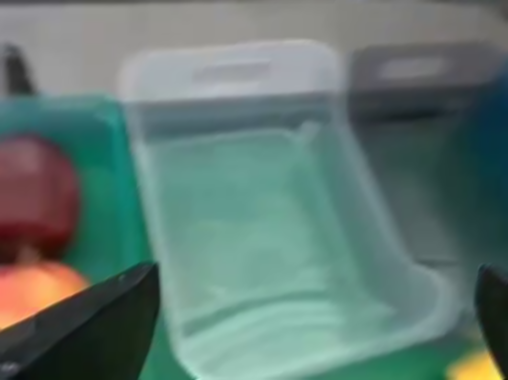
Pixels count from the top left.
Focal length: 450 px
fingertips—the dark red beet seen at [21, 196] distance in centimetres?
18.5
